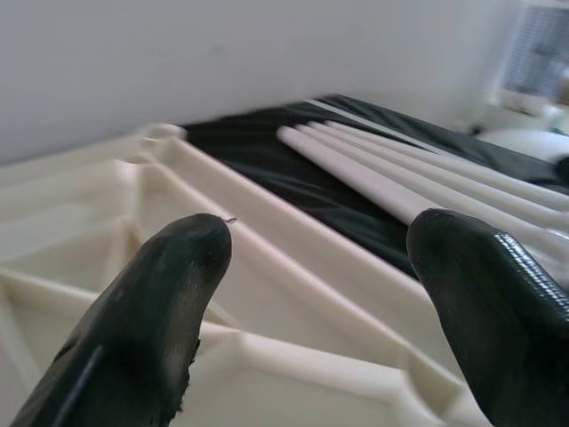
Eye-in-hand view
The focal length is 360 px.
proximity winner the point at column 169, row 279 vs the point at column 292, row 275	point at column 169, row 279
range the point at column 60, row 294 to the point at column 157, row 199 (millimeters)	143
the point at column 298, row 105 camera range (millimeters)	773
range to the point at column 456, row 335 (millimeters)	78
